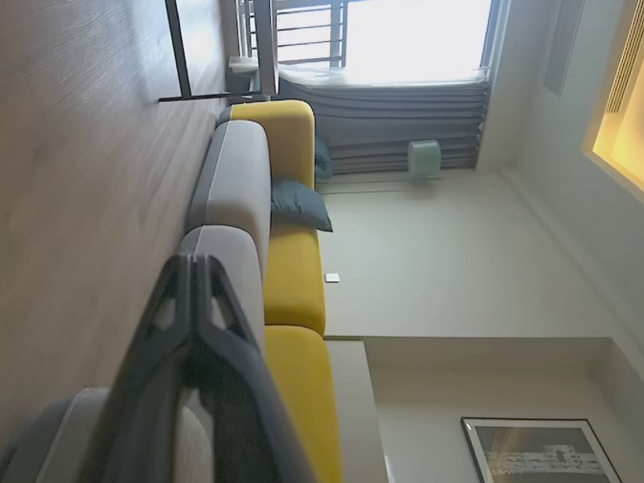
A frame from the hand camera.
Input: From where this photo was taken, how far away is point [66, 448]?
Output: 26.4 inches
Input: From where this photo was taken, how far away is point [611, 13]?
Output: 117.1 inches
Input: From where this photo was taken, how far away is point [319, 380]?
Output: 80.6 inches
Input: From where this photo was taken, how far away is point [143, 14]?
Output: 58.6 inches
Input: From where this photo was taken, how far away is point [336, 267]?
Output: 122.3 inches
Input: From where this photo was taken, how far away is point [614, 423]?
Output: 103.7 inches
